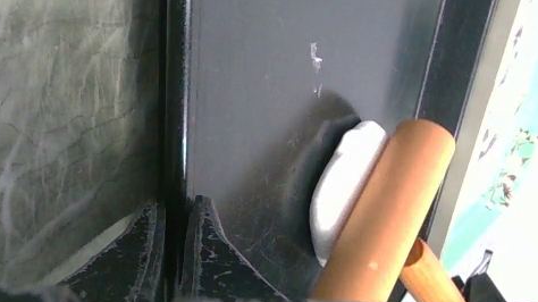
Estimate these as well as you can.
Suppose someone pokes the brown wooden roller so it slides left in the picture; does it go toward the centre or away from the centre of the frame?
toward the centre
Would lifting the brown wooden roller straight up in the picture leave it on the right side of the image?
yes
